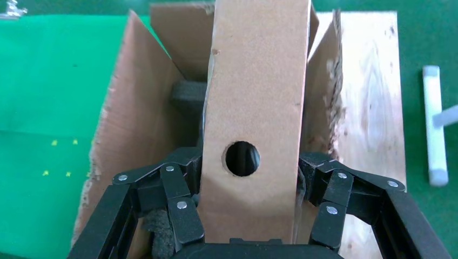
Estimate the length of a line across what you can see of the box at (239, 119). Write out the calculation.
Actual size ~ 4.8 cm
Opposite edges: (205, 117), (301, 124)
Apparent size = sqrt((301 - 205)**2 + (124 - 117)**2) = 96 px
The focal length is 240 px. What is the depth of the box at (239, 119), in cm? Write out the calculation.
Distance = focal length * actual size / apparent size = 240 * 4.8 / 96 = 12.0 cm
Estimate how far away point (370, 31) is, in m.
0.50
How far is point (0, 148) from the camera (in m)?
0.53
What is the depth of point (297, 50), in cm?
11.7
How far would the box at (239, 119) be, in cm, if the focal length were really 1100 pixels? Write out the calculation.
Distance = focal length * actual size / apparent size = 1100 * 4.8 / 96 = 55.0 cm
